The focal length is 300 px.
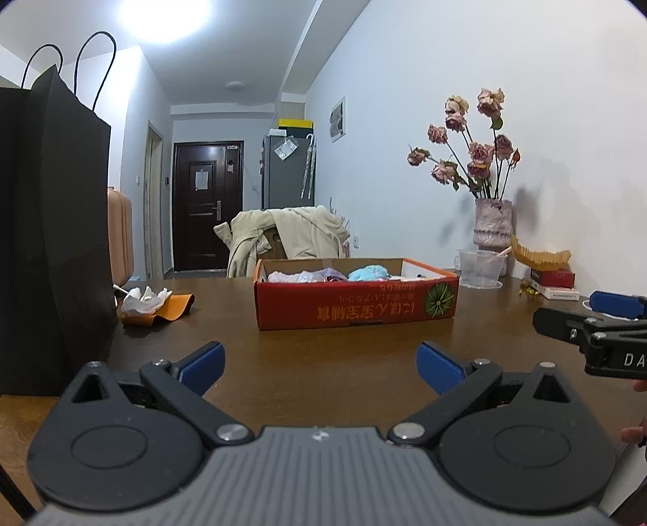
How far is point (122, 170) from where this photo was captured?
7.490ft

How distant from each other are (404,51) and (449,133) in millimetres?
664

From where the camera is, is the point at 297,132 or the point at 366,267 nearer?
the point at 366,267

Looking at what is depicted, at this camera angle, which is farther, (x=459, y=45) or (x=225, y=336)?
(x=459, y=45)

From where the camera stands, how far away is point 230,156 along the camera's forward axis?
4.50 metres

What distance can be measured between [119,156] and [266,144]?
1560 mm

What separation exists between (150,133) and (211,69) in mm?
1133

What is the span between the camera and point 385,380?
0.29 metres

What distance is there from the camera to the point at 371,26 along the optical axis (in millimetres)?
1603

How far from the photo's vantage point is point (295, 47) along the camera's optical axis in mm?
2527

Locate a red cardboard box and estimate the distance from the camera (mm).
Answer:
(356,308), 439 mm

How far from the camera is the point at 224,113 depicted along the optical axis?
13.589 ft

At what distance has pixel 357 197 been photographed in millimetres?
2142

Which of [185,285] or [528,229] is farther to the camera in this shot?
[528,229]

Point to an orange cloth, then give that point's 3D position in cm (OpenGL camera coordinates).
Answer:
(174,308), at (-25.1, -6.5, -46.7)

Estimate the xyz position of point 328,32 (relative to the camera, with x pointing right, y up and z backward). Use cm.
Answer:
(5.7, 209.3, -205.4)

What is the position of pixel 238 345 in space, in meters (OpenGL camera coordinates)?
(-0.108, -0.097, -0.373)

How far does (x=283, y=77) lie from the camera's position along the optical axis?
3278 millimetres

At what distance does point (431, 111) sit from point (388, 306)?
1152 mm

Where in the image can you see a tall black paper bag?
[45,227]
